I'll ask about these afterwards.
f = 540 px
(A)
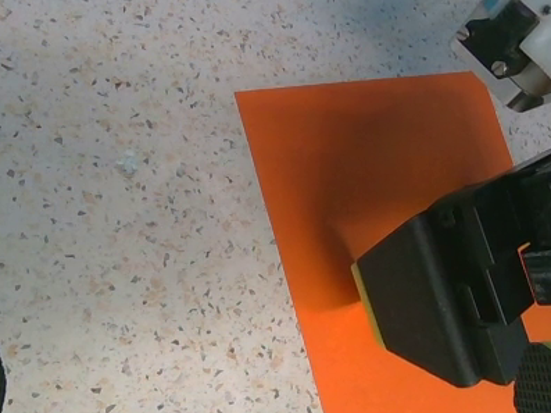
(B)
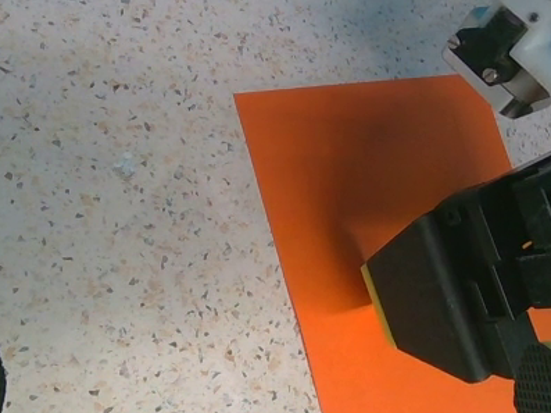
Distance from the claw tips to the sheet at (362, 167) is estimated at 18.4 cm.
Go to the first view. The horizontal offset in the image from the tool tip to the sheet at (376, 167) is 5.8 cm to the right.
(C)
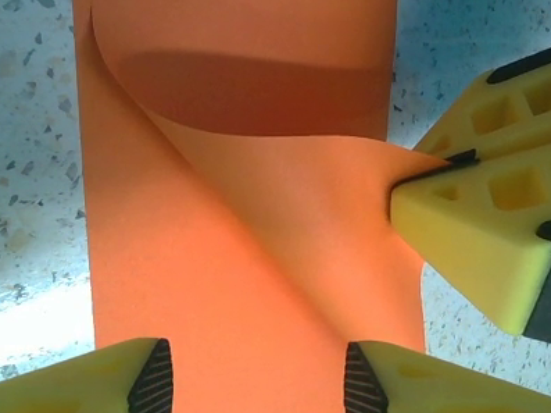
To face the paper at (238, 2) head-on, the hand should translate 0.6 cm to the left and 4.9 cm up.
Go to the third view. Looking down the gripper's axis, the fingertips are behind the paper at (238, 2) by 6.7 cm.
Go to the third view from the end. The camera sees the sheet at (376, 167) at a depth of 26.9 cm.
